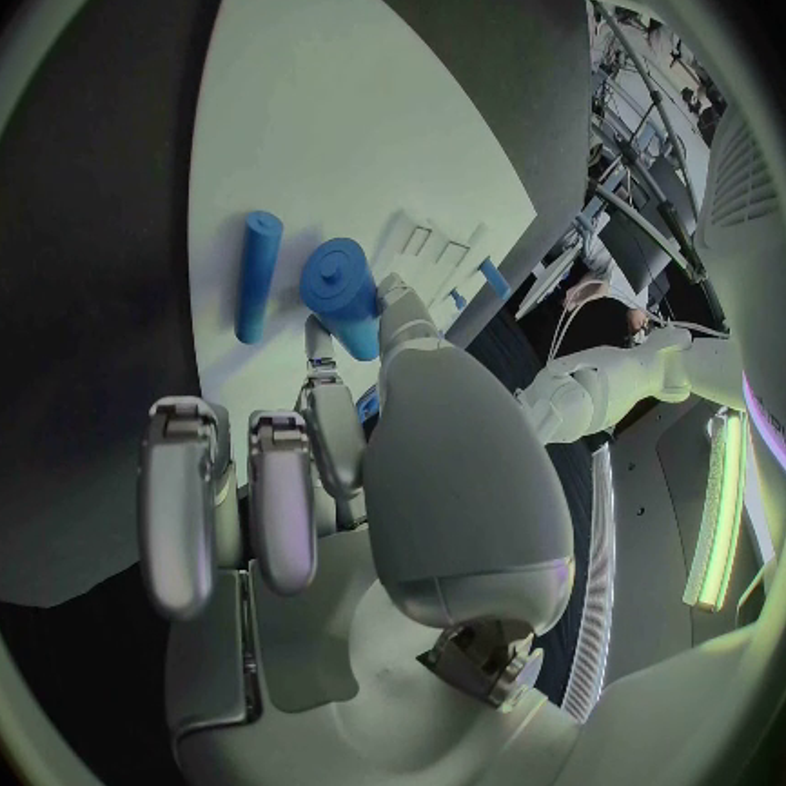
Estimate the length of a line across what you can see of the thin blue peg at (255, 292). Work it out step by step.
Physical span ≈ 5.0 cm
Edges: (249, 344), (265, 212)
Span in pixels = √((265 − 249)² + (344 − 212)²) = 133 px
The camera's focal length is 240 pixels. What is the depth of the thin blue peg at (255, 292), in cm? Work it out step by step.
Depth = focal length × physical span / span in pixels = 240 × 5.0 / 133 = 9.0 cm
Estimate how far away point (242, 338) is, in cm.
10.6
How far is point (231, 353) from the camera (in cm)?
12.7
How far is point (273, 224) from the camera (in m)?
0.079
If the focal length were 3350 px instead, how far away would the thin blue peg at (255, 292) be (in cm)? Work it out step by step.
Depth = focal length × physical span / span in pixels = 3350 × 5.0 / 133 = 125.9 cm
